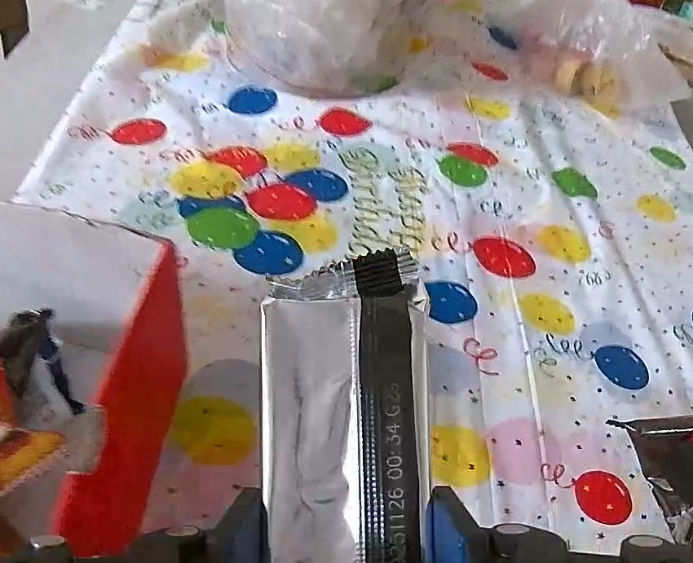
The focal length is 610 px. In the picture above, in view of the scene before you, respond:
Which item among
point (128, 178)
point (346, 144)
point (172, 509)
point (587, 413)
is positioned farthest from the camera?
point (346, 144)

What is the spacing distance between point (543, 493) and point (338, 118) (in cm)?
36.0

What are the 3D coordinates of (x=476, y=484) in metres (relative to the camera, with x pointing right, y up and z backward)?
(0.074, -0.114, -0.328)

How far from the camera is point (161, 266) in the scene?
0.266m

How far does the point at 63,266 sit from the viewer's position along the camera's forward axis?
29.8 centimetres

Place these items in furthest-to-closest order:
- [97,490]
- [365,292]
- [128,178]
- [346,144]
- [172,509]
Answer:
[346,144] > [128,178] > [172,509] > [97,490] > [365,292]

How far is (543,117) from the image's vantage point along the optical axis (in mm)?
610

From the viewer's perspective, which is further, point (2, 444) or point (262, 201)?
point (262, 201)

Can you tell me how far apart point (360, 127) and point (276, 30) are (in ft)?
0.390

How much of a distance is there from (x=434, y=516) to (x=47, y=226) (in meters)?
0.242

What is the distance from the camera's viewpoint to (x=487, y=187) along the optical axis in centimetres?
50.5

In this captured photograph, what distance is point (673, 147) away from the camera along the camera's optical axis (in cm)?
63.5

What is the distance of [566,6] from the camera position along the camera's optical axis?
58.8 centimetres

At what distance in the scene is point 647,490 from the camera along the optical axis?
0.339 meters

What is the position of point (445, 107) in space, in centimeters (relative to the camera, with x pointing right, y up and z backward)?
(9.6, 17.3, -58.0)

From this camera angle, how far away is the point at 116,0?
0.679m

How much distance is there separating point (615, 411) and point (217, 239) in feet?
0.981

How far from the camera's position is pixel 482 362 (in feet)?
1.267

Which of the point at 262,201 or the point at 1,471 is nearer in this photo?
the point at 1,471

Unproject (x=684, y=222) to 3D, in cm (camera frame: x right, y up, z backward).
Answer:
(33.3, 6.7, -53.8)

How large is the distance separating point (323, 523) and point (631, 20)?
62.3 centimetres

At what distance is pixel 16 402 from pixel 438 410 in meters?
0.241

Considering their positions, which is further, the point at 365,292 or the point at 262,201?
the point at 262,201
